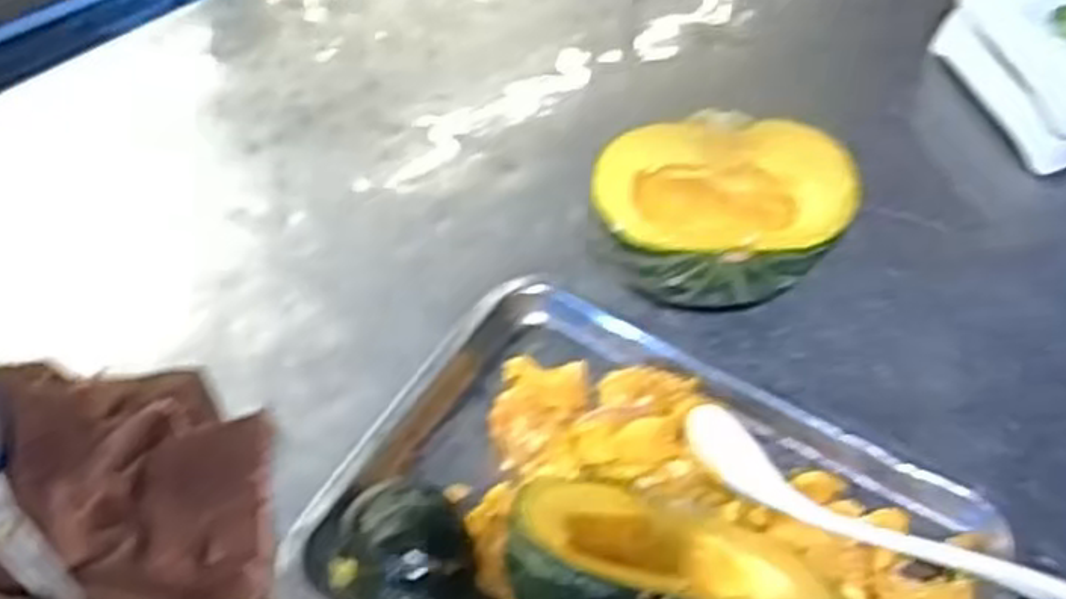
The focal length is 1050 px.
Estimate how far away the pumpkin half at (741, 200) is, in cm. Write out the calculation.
Endpoints: (590, 208), (860, 208)
Physical span ≈ 16.8 cm
Span in the image = 860 − 590 = 270 px
Distance from the camera = focal length × physical span / span in the image = 1050 × 16.8 / 270 = 65.3 cm
